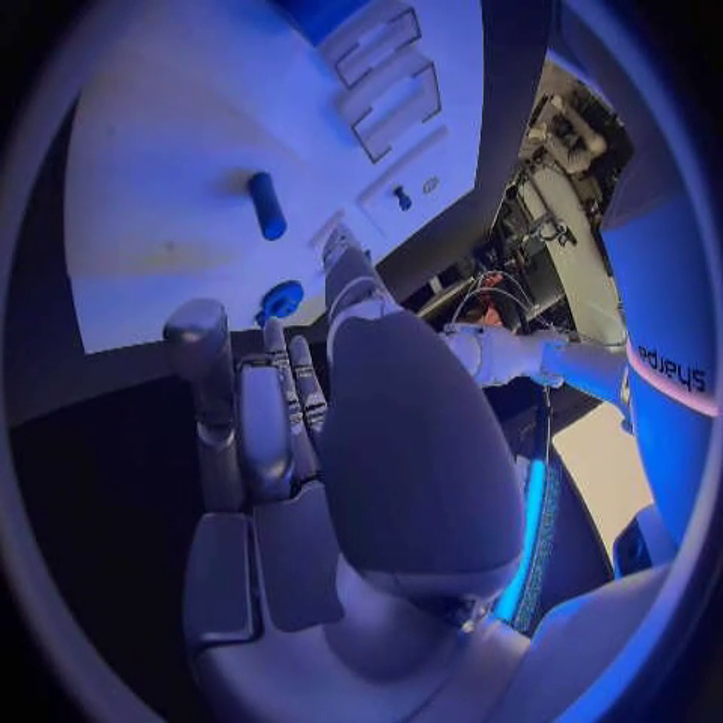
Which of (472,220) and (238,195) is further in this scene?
(472,220)

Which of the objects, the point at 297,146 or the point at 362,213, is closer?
the point at 297,146

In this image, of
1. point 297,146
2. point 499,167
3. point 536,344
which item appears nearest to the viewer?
point 297,146

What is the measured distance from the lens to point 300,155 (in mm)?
114

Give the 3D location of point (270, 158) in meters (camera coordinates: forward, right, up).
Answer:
(0.104, -0.058, 0.109)

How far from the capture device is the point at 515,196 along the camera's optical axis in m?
1.089

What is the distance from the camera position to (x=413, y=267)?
0.475 m

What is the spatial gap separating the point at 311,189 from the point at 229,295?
130 millimetres

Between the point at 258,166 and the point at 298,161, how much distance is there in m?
0.031

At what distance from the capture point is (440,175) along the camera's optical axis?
19.7cm

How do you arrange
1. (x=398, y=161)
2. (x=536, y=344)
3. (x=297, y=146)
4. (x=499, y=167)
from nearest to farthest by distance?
(x=297, y=146)
(x=398, y=161)
(x=499, y=167)
(x=536, y=344)

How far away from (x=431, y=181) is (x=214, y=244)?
23.9 cm

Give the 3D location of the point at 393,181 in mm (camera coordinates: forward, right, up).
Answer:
(176, 39, 148)

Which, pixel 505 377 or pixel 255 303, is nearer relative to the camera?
pixel 255 303

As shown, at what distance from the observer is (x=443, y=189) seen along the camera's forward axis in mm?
226

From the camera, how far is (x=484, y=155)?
0.190 meters

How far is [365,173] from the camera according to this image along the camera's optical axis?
15.9 cm

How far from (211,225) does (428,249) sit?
422 millimetres

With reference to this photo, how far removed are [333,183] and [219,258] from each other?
0.115m

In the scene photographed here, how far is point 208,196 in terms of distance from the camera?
96 mm

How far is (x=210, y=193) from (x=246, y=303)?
14.5cm

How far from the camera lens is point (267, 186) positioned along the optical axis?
4.12 inches

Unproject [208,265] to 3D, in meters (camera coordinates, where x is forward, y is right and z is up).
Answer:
(0.144, -0.131, 0.067)
